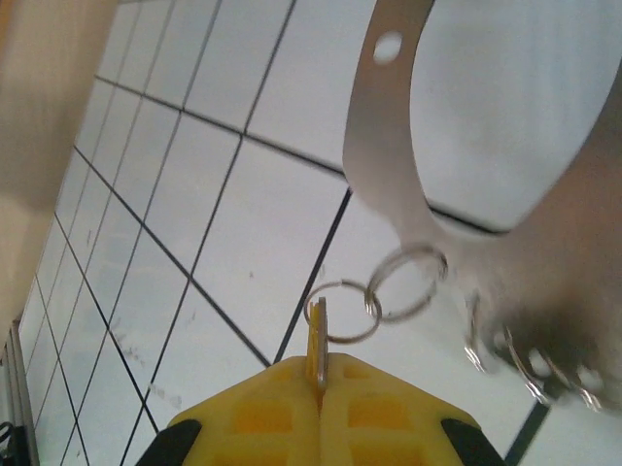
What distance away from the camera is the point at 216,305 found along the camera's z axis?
0.753 feet

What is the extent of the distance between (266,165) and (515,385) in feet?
0.524

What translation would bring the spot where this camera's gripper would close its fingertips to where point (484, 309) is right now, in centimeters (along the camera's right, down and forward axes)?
(5.4, -1.1, 3.1)

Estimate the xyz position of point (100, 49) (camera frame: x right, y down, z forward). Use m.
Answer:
(-0.292, -0.262, 0.529)

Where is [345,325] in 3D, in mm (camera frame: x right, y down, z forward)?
(15, 37, 161)

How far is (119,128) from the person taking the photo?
41.0 cm

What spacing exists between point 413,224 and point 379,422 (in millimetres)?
89

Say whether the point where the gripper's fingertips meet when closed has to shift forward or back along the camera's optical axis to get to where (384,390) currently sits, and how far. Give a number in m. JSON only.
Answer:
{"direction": "back", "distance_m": 0.020}

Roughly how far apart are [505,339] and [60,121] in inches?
25.17

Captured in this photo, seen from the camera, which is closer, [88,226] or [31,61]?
[88,226]

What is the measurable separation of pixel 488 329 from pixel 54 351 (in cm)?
48.4

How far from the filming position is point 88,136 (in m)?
0.491

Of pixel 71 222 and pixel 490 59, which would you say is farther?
pixel 71 222

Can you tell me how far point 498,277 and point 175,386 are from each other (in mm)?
209

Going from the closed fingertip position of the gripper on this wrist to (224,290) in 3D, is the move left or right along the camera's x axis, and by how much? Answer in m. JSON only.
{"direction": "left", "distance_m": 0.053}

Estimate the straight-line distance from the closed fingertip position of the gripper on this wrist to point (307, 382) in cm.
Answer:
1.7

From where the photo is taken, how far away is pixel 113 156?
41.0cm

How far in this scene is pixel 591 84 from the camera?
0.373ft

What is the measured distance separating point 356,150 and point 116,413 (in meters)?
0.280

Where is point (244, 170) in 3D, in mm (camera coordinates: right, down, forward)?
(-40, -40, 233)

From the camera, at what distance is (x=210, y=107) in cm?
27.6

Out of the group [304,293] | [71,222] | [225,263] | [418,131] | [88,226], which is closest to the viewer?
[418,131]

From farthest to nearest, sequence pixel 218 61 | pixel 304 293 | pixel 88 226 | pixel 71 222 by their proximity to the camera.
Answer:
pixel 71 222 → pixel 88 226 → pixel 218 61 → pixel 304 293

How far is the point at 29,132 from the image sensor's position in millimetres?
536

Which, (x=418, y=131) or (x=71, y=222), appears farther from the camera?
(x=71, y=222)

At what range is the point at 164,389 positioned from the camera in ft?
0.832

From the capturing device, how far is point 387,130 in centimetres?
16.3
